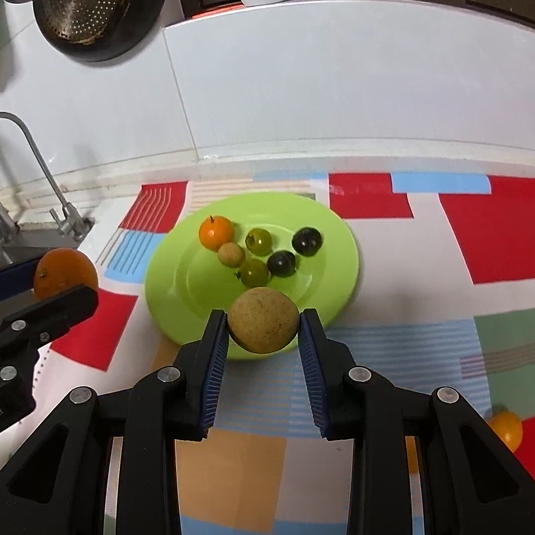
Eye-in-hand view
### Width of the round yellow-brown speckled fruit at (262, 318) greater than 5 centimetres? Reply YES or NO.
NO

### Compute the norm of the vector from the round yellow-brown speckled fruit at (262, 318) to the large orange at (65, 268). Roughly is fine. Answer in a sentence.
From the round yellow-brown speckled fruit at (262, 318) to the large orange at (65, 268) it is 10 centimetres.

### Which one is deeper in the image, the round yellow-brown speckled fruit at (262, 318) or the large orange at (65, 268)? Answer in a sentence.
Comparing the round yellow-brown speckled fruit at (262, 318) and the large orange at (65, 268), the more distant object is the large orange.

